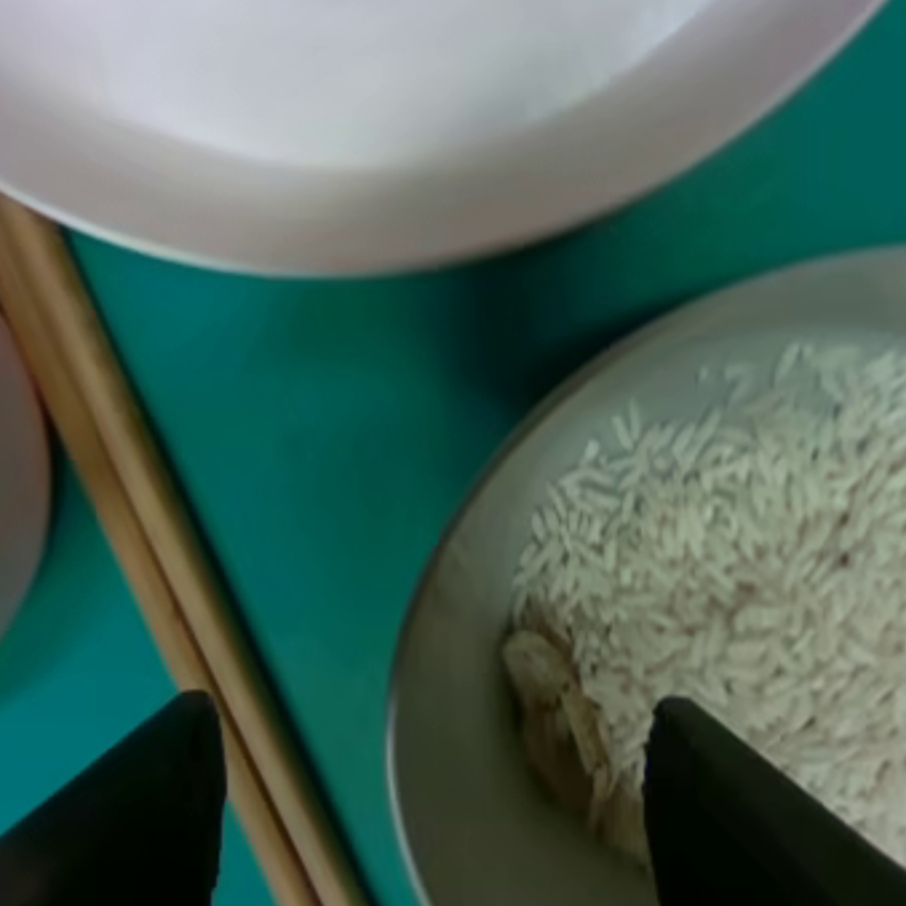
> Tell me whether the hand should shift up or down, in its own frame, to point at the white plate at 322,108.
up
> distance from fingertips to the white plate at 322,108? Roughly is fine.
9 cm
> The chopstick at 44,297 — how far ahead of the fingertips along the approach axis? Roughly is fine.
7 cm
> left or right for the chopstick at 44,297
left
